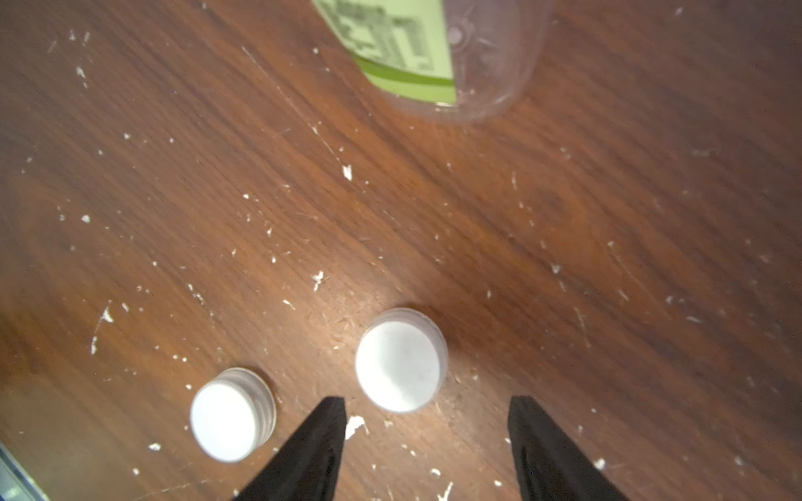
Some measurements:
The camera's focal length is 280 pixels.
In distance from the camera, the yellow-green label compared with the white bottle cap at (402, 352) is closer.
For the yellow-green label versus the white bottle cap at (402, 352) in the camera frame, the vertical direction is up.
